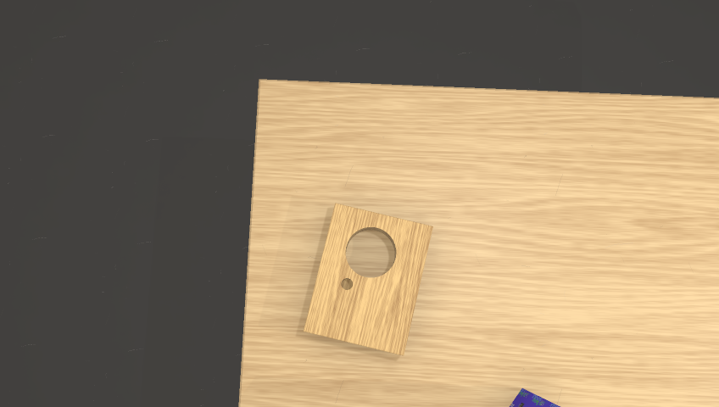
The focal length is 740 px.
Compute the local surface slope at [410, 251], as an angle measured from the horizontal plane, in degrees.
About 0 degrees
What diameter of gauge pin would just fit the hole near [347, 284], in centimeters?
About 1 cm
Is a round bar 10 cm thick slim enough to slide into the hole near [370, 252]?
No
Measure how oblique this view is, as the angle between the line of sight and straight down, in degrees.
About 8 degrees
